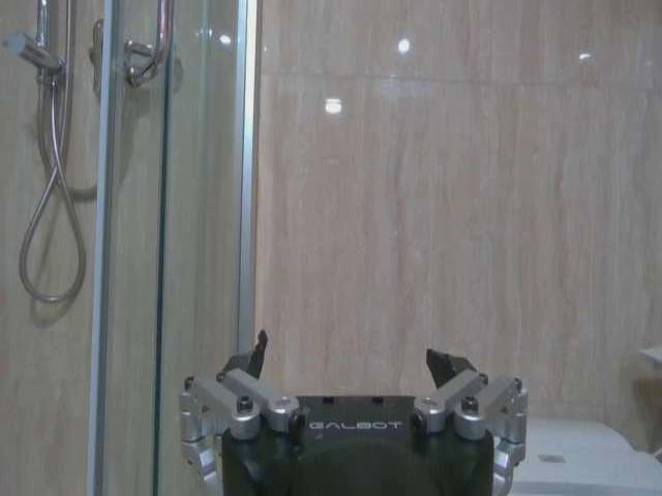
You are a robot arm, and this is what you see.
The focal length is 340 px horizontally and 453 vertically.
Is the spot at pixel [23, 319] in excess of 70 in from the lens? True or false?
false

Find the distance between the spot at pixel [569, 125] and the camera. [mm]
847 mm

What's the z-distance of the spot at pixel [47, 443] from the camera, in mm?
779 mm

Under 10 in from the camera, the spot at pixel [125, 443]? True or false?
false

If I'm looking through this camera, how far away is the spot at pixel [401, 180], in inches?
33 in

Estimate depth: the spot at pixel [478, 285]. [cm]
82 cm

